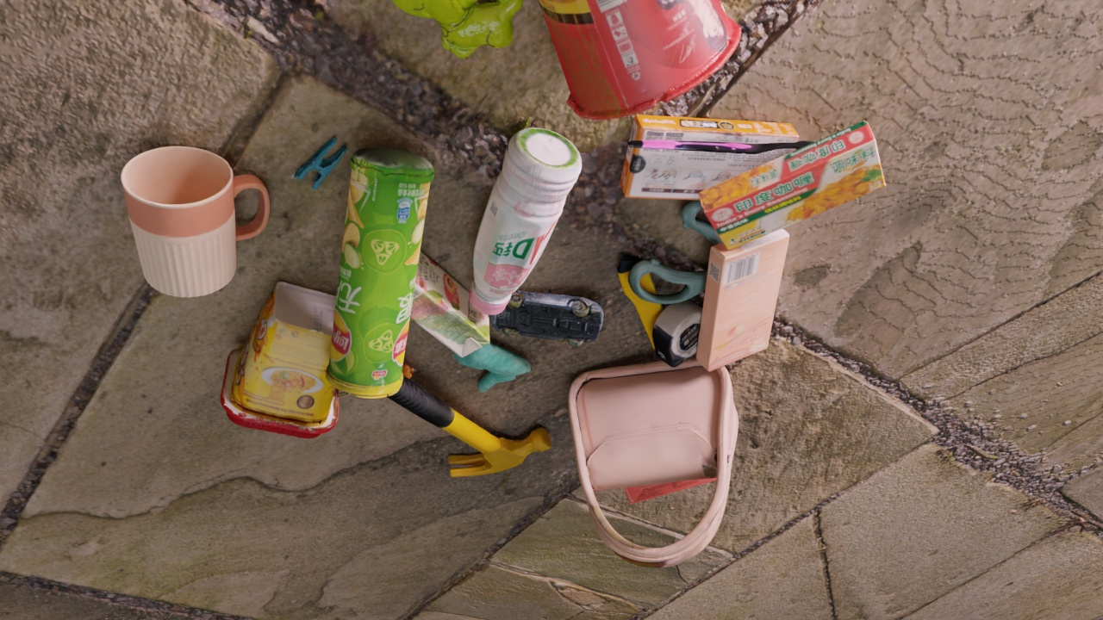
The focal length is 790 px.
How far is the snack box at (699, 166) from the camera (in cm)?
73.7
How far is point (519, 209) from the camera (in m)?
0.710
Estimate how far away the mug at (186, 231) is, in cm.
69.1
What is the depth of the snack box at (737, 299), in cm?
84.3
